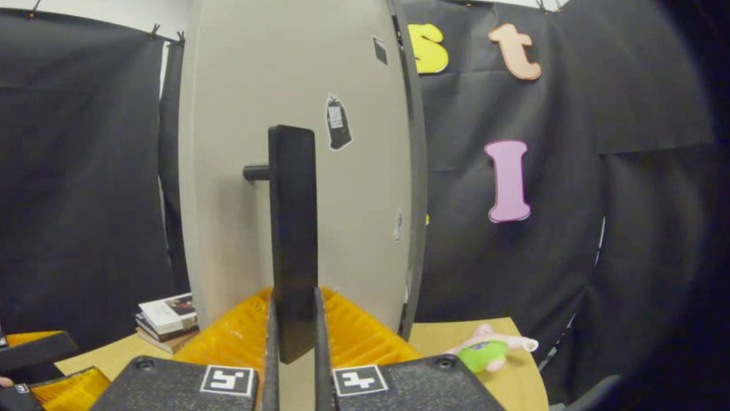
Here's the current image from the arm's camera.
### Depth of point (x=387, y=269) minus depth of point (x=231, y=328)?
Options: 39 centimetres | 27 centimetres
27 centimetres

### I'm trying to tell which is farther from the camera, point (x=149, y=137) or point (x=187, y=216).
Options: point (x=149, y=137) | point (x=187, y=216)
point (x=149, y=137)

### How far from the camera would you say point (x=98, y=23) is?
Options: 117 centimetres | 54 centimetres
54 centimetres

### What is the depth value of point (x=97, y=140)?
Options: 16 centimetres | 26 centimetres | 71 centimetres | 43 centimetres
71 centimetres

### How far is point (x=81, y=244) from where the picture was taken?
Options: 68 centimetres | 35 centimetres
68 centimetres

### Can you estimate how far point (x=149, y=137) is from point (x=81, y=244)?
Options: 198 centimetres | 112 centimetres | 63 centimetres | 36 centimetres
63 centimetres

